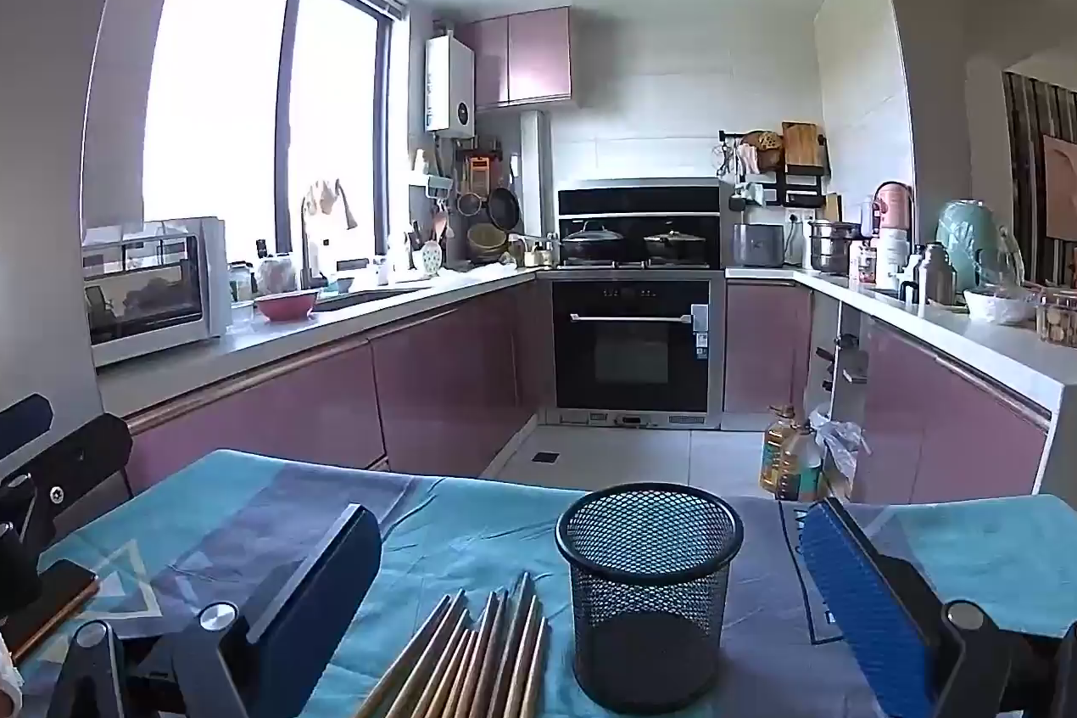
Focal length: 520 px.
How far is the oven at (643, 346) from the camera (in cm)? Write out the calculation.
True span ≈ 80.9 cm
Opposite edges: (554, 343), (721, 350)
Span in pixels = √((721 − 554)² + (350 − 343)²) = 167 px
Distance = focal length × true span ÷ span in pixels = 520 × 80.9 ÷ 167 = 251.9 cm
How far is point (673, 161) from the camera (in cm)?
275.7
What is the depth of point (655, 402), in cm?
254.1
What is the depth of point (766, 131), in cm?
256.9
